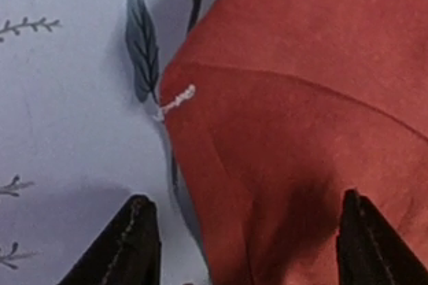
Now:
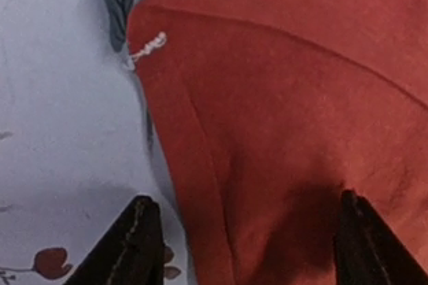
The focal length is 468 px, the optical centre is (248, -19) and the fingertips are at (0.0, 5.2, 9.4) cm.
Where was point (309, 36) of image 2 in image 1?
[326, 83]
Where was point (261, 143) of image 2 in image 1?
[280, 182]
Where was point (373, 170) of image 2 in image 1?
[383, 202]
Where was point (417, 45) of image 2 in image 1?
[422, 87]
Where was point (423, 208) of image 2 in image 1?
out of view
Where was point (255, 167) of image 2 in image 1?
[275, 205]
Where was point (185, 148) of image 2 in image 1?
[211, 192]
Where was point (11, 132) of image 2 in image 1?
[34, 181]
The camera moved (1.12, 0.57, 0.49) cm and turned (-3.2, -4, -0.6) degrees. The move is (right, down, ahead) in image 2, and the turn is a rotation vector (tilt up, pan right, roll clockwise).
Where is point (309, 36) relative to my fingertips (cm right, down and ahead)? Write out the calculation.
In image 1: (326, 83)
Lens distortion: small
Corrected for the turn = (326, 83) rotated by (3.2, 4, 0.6) degrees = (358, 58)
Disparity in x = 358 - 309 = 49 px
Pixels from centre = 358 - 248 = 110 px
Depth = (focal length · move right - pixels from centre · move ahead) / disparity = (468 · 1.12 - 110 · 0.49) / 49 = (524.16 - 53.9) / 49 = 470.26 / 49 = 9.6 cm
Right of the camera = (x - centre x) · depth / focal length = (309 - 248) · 9.6 / 468 = 1.3 cm
Down from the camera = (y - centre y) · depth / focal length = (36 - (-19)) · 9.6 / 468 = 1.1 cm
Offset = (right, down, depth) - fingertips = (1.3, 1.1, 9.6) - (0.0, 5.2, 9.4) = (1.3, -4.1, 0.2) cm
If I closed now, would that point be between the fingertips? no
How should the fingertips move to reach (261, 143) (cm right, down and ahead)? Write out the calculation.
In image 1: (280, 182)
Lens distortion: noticeable, but triangulation still works here
Corrected for the turn = (280, 182) rotated by (3.2, 4, 0.6) degrees = (310, 153)
Disparity in x = 310 - 261 = 49 px
Pixels from centre = 310 - 248 = 62 px
Depth = (focal length · move right - pixels from centre · move ahead) / disparity = (468 · 1.12 - 62 · 0.49) / 49 = (524.16 - 30.38) / 49 = 493.78 / 49 = 10.1 cm
Right of the camera = (x - centre x) · depth / focal length = (261 - 248) · 10.1 / 468 = 0.3 cm
Down from the camera = (y - centre y) · depth / focal length = (143 - (-19)) · 10.1 / 468 = 3.5 cm
Offset = (right, down, depth) - fingertips = (0.3, 3.5, 10.1) - (0.0, 5.2, 9.4) = (0.3, -1.7, 0.7) cm
If I closed now, would that point be between the fingertips? maybe
